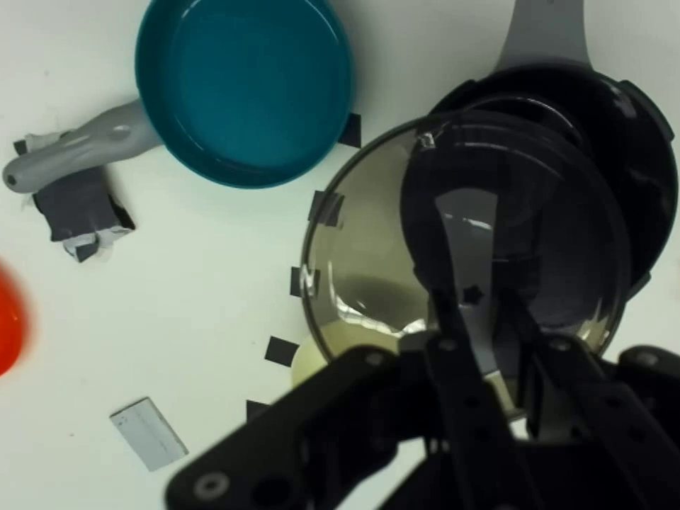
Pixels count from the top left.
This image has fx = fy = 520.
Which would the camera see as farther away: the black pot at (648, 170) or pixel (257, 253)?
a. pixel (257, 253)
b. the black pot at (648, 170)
a
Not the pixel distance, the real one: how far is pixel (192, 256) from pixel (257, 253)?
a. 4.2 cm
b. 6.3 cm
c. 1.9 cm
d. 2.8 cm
a
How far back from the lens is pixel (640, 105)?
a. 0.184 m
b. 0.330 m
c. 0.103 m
a
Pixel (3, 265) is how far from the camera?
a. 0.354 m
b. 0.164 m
a
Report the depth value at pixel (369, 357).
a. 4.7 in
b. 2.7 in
a
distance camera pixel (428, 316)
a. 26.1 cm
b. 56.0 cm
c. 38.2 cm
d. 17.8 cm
d
